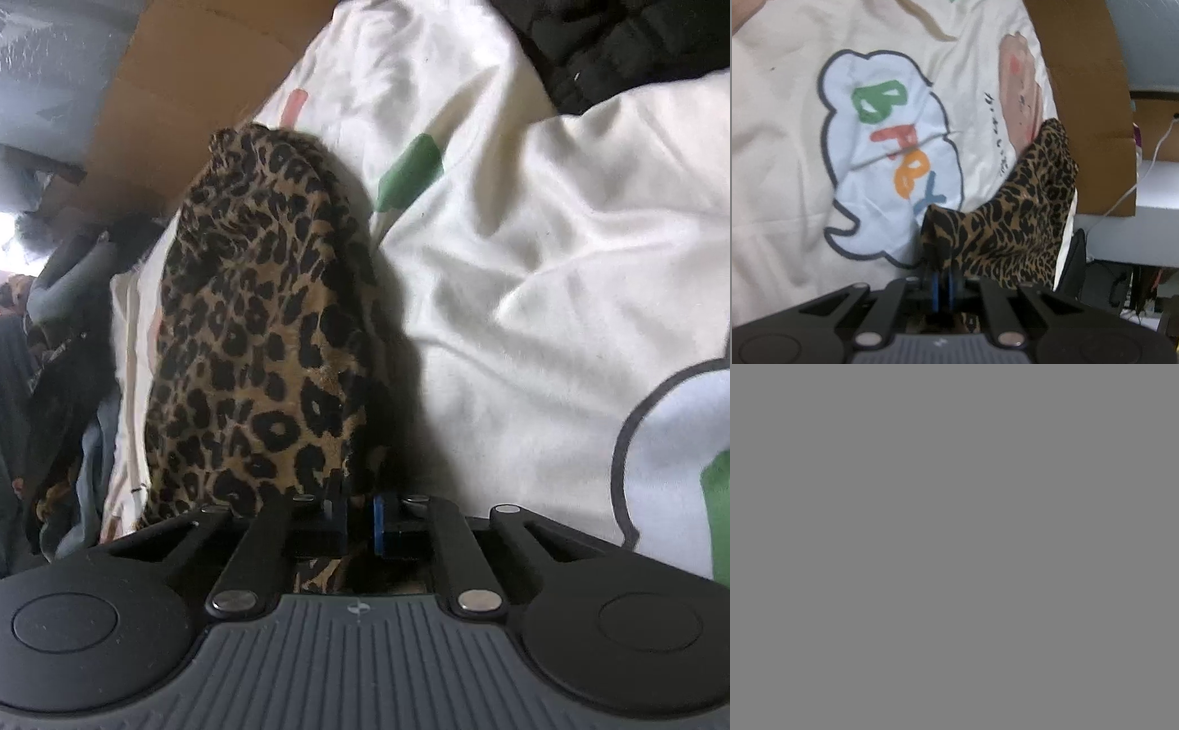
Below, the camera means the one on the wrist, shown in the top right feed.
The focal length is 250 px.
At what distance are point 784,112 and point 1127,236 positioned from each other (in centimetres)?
85.5

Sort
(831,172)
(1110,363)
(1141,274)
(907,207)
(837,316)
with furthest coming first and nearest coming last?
1. (1141,274)
2. (907,207)
3. (831,172)
4. (837,316)
5. (1110,363)

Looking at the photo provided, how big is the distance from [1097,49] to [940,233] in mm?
630

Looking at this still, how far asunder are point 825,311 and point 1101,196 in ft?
2.403

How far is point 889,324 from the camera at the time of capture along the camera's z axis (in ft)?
0.199

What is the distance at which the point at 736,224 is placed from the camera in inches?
2.91

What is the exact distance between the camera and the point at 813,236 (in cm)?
10.7

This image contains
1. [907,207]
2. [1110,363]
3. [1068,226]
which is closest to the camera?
[1110,363]

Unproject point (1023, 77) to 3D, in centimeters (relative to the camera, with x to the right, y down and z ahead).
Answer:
(10.8, -16.8, 35.3)

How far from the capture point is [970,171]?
0.238 meters

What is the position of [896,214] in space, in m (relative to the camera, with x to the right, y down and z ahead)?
(-0.039, 0.021, 0.156)

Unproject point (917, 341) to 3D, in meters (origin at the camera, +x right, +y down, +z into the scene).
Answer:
(-0.009, 0.042, 0.054)

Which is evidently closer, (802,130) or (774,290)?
(774,290)

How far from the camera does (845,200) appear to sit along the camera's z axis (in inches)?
5.06

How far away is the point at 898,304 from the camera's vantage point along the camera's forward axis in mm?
75

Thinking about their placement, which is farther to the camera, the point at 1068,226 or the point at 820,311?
the point at 1068,226

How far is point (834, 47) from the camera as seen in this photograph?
121 millimetres

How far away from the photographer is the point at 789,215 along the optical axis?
0.311 ft

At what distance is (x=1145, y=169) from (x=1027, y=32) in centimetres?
68.8

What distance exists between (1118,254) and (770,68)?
929mm

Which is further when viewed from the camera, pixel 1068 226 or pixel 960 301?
pixel 1068 226

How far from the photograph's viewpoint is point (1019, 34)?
1.170ft

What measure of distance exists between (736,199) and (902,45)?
0.154 metres
